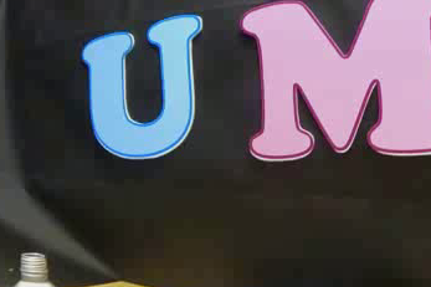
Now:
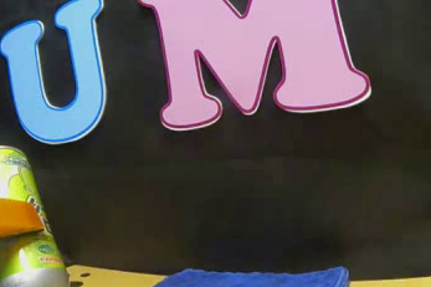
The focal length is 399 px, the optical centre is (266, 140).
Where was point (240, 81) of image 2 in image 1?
[336, 119]
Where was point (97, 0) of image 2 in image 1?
[196, 21]
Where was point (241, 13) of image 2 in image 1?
[345, 53]
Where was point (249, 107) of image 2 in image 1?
[341, 145]
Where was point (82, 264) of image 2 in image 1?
[134, 281]
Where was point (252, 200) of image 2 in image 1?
[330, 234]
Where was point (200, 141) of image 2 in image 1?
[287, 172]
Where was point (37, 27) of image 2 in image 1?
[127, 40]
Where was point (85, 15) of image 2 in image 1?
[181, 34]
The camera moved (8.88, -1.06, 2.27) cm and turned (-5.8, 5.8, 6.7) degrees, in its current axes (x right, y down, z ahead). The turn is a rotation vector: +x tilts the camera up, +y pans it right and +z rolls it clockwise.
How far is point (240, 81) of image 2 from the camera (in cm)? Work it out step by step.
Same point in image 1: (336, 119)
Lens distortion: too large to triangulate
Depth ≈ 68.5 cm
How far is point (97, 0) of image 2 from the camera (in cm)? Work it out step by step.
Same point in image 1: (196, 21)
Lens distortion: too large to triangulate
Depth ≈ 77.3 cm
